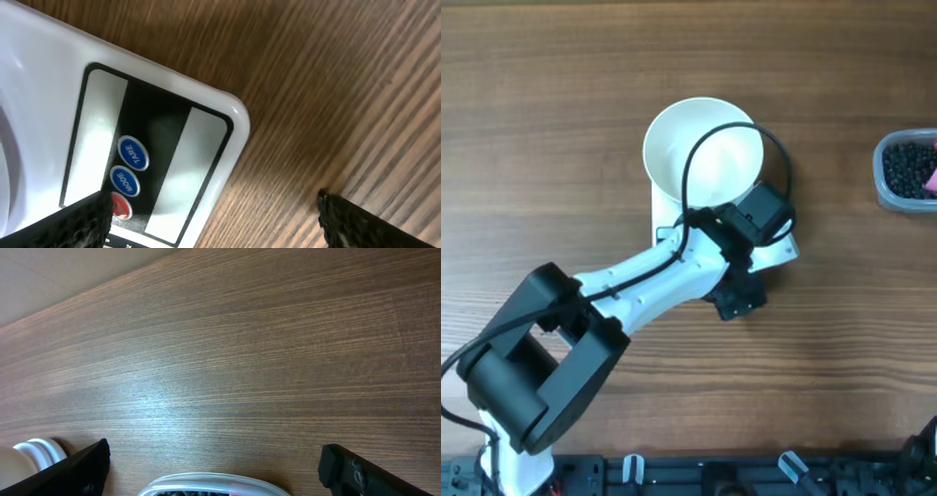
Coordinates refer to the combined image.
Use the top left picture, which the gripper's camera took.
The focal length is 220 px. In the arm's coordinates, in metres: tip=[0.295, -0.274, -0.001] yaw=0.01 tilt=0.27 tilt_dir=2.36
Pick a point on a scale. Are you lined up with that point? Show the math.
Scale: at (47, 76)
Going straight down, the gripper lands at: (218, 203)
Offset right in the picture ≈ -0.060 m
Offset up in the picture ≈ 0.054 m
Picture right, in the arm's axes = (cos(yaw), sin(yaw)) = (cos(0.01), sin(0.01)) = (1.000, 0.010)
Picture up, in the arm's axes = (-sin(yaw), cos(yaw)) = (-0.010, 1.000)
Move = offset right * picture right + offset up * picture up = -0.060 * (1.000, 0.010) + 0.054 * (-0.010, 1.000) = (-0.061, 0.053) m
Target = tip + move = (0.295, -0.274) + (-0.061, 0.053) = (0.234, -0.221) m
Distance to move = sqrt((-0.061)^2 + 0.053^2) = 0.081 m
Lined up (within 0.02 m)? 0.081 >= 0.02, so no
